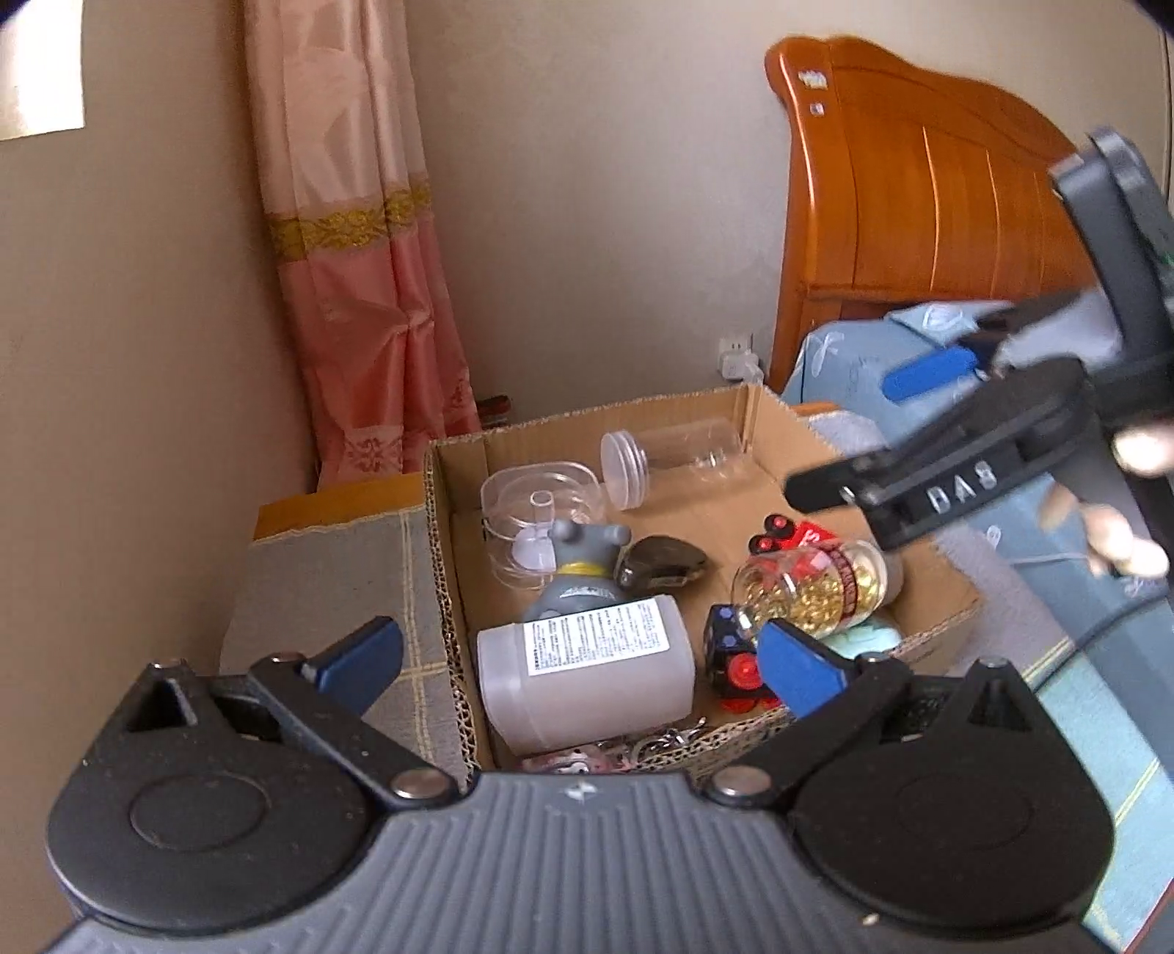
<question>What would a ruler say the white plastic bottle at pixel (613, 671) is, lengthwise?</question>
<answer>It's 8.2 centimeters long.</answer>
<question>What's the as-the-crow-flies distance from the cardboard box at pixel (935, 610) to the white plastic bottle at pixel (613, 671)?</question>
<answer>Looks like 18.6 centimeters.</answer>
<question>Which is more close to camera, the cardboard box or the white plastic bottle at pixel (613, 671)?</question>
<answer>Should be the white plastic bottle.</answer>
